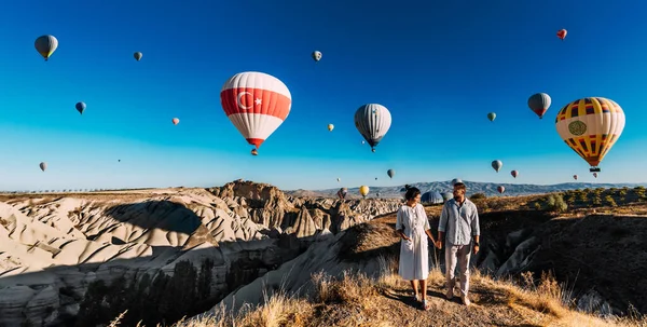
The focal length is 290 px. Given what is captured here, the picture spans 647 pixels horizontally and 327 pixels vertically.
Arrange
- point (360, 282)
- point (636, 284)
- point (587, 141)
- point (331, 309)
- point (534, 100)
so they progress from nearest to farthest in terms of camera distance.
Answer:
1. point (331, 309)
2. point (360, 282)
3. point (636, 284)
4. point (587, 141)
5. point (534, 100)

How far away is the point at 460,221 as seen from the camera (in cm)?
600

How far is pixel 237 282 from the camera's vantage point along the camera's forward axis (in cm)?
4959

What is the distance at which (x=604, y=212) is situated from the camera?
18.0 m

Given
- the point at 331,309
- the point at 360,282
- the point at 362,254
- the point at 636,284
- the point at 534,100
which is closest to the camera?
the point at 331,309

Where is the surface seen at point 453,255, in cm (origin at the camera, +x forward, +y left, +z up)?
(605, -269, -190)

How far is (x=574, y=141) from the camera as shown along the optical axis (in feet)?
86.5

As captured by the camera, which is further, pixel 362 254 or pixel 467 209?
pixel 362 254

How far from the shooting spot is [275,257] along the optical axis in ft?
185

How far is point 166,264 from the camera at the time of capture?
147 feet

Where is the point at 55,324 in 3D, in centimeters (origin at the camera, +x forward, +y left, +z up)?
(3253, 2986, -1790)

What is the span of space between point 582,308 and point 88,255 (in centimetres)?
5748

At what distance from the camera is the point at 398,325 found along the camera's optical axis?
4988 millimetres

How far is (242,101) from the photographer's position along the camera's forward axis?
23344 mm

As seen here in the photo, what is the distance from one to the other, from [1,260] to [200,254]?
76.1 feet

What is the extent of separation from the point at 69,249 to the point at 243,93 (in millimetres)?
42313

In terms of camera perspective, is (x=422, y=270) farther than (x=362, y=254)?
No

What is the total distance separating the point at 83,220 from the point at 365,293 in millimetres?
71345

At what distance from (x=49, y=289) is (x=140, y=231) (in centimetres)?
2549

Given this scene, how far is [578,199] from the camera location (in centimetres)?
3181

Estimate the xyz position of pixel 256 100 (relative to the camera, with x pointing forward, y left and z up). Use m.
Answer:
(23.41, 5.40, 5.01)

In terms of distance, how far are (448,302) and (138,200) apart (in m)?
80.3
